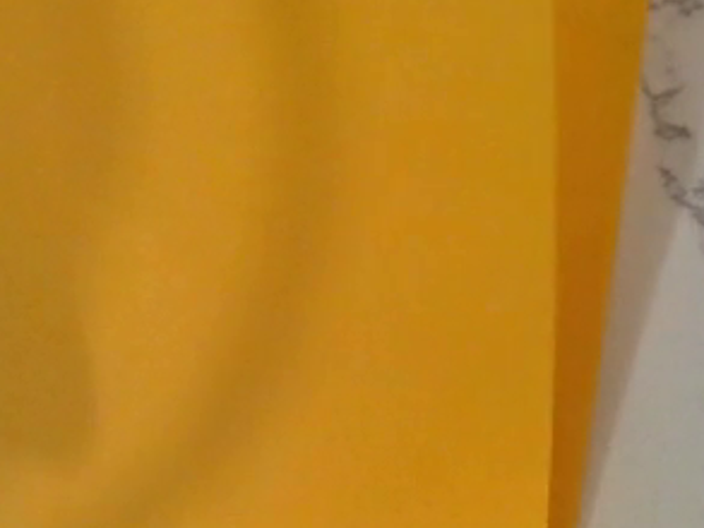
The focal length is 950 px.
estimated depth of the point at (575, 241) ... 7cm.
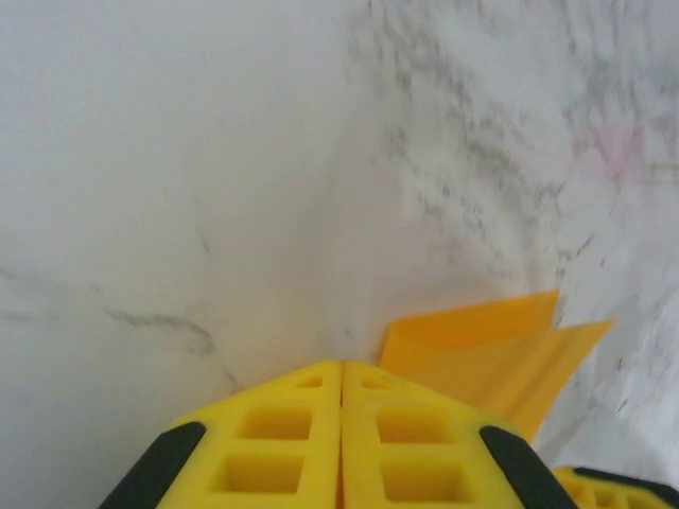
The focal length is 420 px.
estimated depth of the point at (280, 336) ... 8cm.
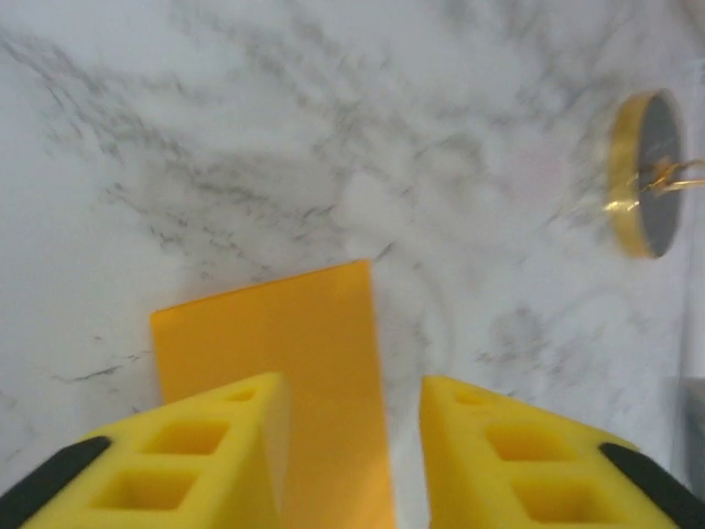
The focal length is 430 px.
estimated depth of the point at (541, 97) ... 29cm.
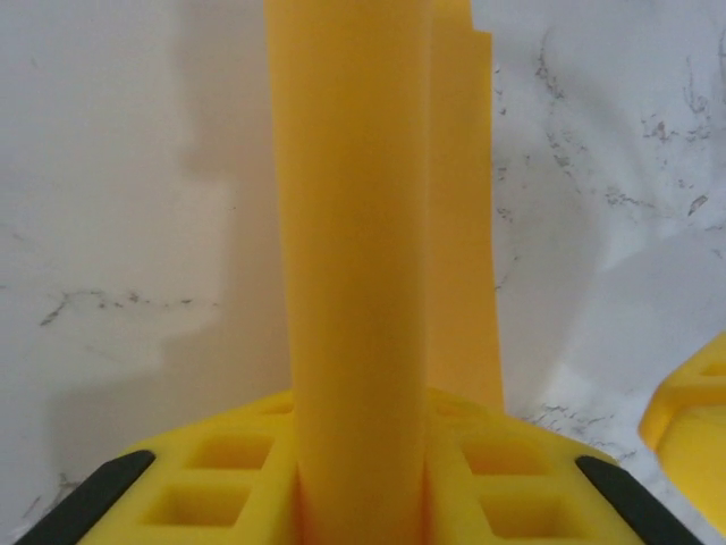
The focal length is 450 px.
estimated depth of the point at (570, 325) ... 15cm.
